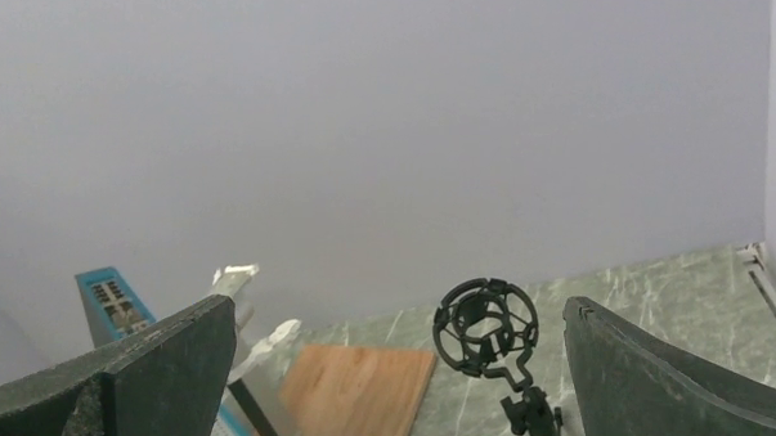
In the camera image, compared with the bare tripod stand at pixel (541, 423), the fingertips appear higher.
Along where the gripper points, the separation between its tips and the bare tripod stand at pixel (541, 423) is 9.6 cm.
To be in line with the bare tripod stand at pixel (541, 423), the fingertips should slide 10.7 cm to the right.
